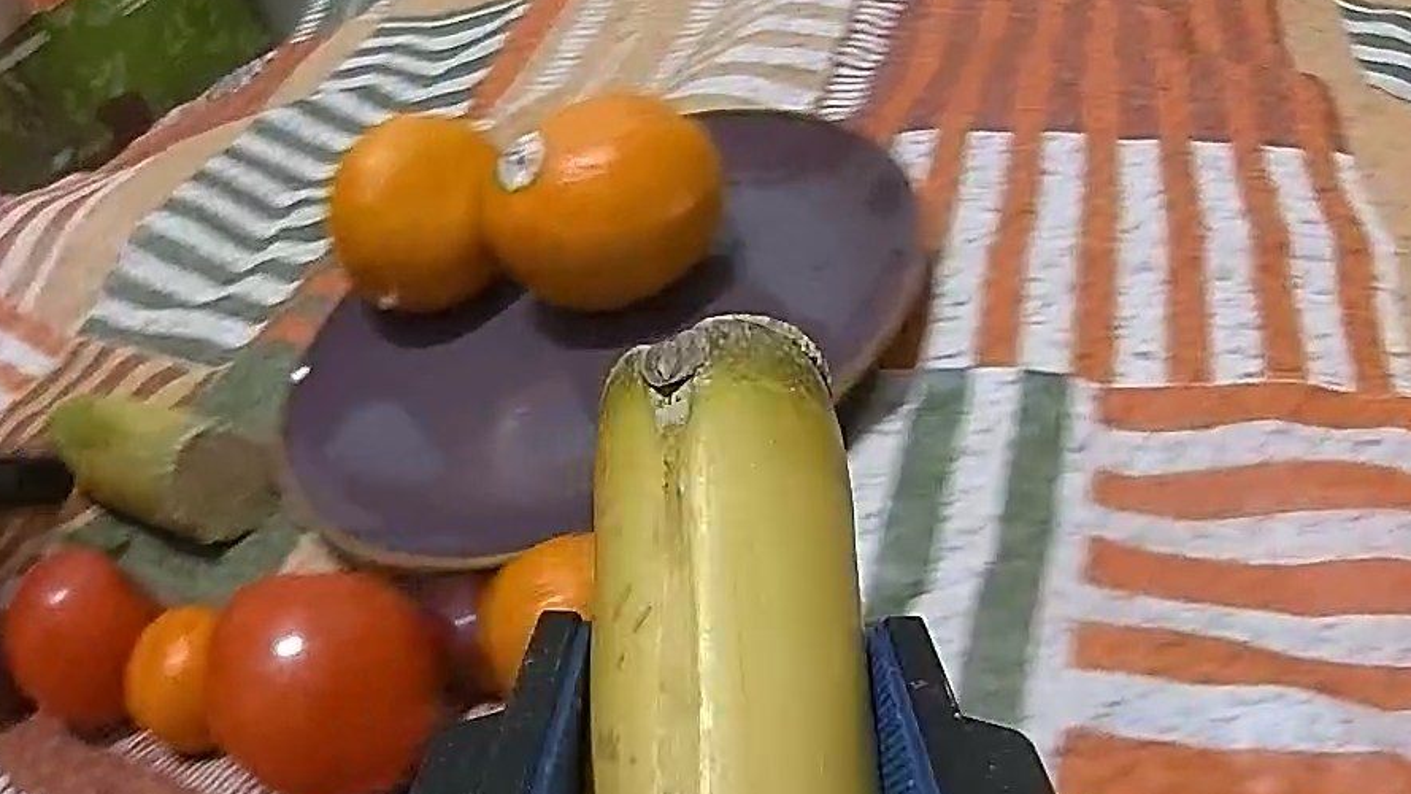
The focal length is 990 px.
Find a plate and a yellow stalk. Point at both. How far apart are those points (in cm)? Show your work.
Plate: pixel (832, 215), depth ≈ 27.2 cm
Yellow stalk: pixel (734, 721), depth ≈ 9.7 cm
Difference in the image plane ≈ 9.2 cm
Depth difference = 27.2 − 9.7 = 17.5 cm
Straight-line distance = √(difference in the image plane² + depth difference²) = √(9.2² + 17.5²) = 19.8 cm
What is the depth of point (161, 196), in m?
0.41
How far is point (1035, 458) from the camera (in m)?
0.21
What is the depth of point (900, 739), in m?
0.09
